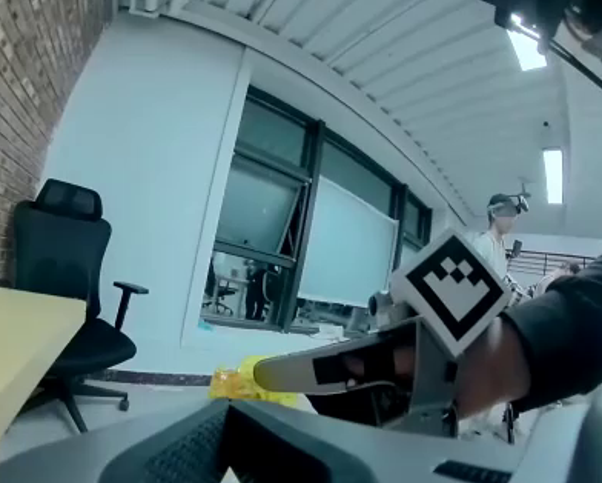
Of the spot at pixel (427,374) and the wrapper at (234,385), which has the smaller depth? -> the spot at pixel (427,374)
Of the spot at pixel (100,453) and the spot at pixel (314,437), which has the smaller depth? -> the spot at pixel (100,453)
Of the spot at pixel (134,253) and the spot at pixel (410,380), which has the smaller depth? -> the spot at pixel (410,380)
